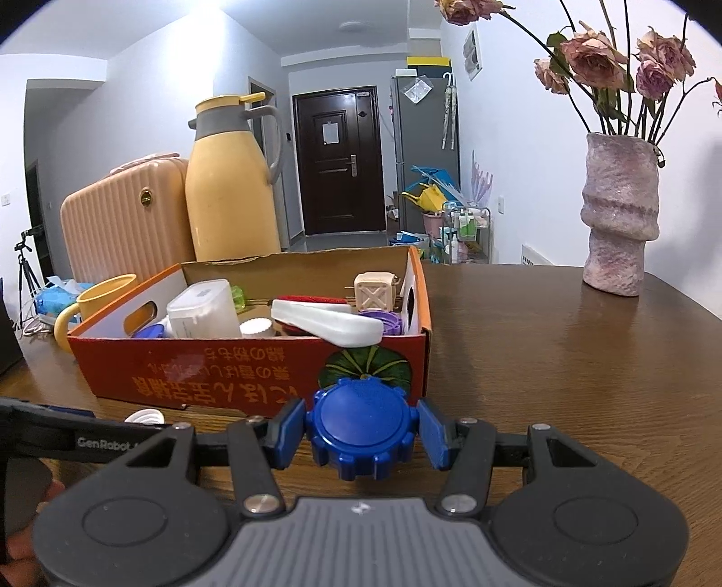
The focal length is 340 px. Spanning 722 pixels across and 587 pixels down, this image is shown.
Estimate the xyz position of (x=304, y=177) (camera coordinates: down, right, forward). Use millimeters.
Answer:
(-2068, -799, 4313)

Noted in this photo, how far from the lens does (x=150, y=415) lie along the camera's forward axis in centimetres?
21.7

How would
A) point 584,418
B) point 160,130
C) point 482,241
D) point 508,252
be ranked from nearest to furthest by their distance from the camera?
1. point 584,418
2. point 508,252
3. point 482,241
4. point 160,130

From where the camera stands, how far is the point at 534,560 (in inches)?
1.50

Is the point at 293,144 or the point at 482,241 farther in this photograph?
the point at 293,144

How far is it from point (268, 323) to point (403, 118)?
2.805 meters

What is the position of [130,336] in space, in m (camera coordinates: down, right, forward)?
(0.012, -0.269, 0.322)

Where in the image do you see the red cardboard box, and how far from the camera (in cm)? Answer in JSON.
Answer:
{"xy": [252, 366], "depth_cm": 20.9}

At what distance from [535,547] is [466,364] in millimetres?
251

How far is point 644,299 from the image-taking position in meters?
0.384

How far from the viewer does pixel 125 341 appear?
21.3 cm

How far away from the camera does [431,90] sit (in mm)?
2306

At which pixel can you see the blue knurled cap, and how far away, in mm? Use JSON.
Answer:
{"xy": [364, 428], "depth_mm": 128}

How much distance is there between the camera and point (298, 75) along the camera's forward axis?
3615 millimetres

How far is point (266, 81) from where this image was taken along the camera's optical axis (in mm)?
3043

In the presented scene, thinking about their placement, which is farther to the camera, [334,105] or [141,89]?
[334,105]

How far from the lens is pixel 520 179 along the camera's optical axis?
128.5 centimetres

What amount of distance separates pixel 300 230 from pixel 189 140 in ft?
7.845

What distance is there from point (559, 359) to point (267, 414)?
0.847ft
